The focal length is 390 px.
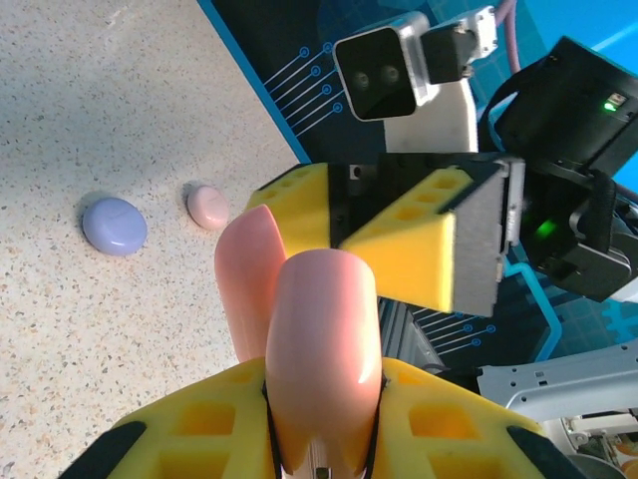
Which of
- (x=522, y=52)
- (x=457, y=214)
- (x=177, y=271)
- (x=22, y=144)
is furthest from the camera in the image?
(x=522, y=52)

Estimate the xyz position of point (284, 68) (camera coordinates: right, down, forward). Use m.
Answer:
(-0.062, -0.306, 0.695)

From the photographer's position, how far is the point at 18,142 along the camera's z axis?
0.287 meters

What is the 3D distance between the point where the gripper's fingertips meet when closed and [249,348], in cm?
2.1

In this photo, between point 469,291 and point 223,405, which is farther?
point 469,291

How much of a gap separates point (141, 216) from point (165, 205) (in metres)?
0.058

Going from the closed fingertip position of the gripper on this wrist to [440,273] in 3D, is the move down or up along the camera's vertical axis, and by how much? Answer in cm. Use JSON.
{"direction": "up", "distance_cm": 2.3}

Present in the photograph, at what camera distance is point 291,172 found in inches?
8.34

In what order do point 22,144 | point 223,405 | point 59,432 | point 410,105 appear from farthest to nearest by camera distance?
1. point 22,144
2. point 59,432
3. point 410,105
4. point 223,405

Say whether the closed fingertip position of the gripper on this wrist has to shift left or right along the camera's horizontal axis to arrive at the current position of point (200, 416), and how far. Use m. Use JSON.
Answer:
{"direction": "left", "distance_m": 0.023}

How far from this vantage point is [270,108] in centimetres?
69.2

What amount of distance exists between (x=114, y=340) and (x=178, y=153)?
0.225m

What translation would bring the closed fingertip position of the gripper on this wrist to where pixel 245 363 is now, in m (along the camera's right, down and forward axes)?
(-0.017, -0.007, -0.008)

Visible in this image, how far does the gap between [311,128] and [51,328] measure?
0.561 metres

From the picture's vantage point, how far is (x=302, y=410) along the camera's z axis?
0.206ft

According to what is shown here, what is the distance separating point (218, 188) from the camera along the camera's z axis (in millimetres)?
463

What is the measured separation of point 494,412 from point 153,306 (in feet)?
1.002

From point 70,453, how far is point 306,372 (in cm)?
25.0

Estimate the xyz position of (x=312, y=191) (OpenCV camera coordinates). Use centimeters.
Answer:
(-0.3, -2.5, 20.3)

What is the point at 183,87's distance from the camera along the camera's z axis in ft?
1.611

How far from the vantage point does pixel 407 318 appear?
77.0 centimetres

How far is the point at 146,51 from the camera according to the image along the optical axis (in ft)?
1.510

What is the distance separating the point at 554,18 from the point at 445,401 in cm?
67.1

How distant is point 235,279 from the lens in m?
0.092

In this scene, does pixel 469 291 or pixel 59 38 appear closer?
pixel 469 291

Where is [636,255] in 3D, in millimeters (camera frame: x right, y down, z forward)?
(204, 11, 246)

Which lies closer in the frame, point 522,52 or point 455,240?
point 455,240
